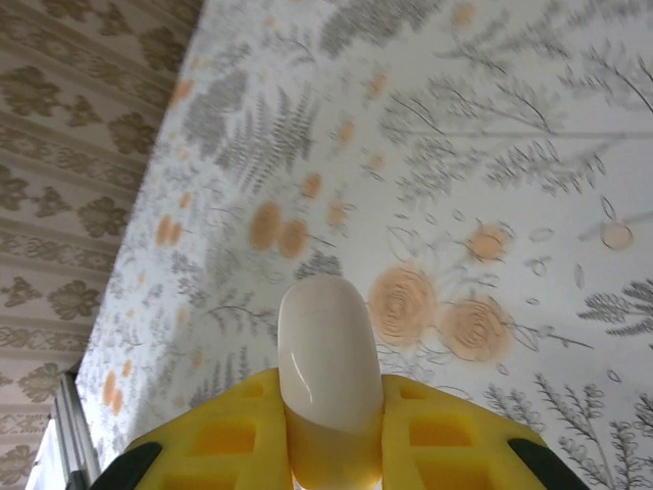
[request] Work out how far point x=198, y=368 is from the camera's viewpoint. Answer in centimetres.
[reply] Roughly 33.6 cm.
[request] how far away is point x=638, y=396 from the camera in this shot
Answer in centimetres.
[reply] Roughly 12.8 cm.
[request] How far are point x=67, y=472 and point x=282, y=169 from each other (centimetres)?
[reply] Roughly 51.0 cm.
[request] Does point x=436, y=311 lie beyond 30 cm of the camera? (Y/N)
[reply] N.
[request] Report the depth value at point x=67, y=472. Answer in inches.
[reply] Roughly 20.3 in.
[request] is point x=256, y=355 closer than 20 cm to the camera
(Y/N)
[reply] N.
